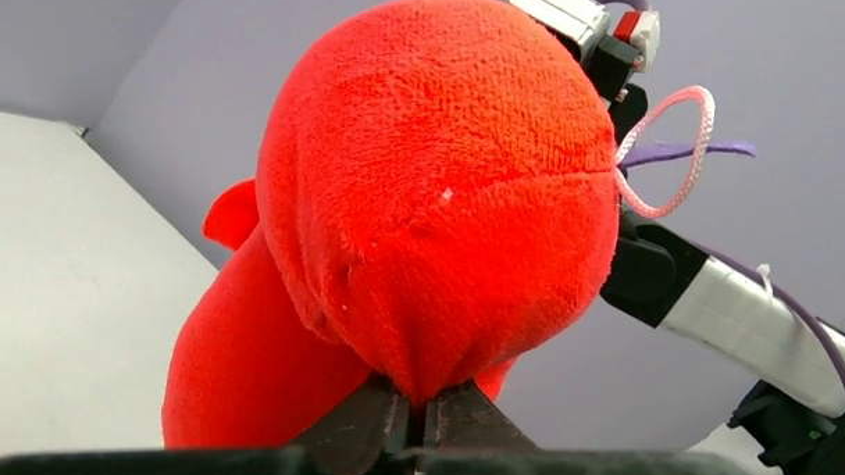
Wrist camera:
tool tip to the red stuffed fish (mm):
62
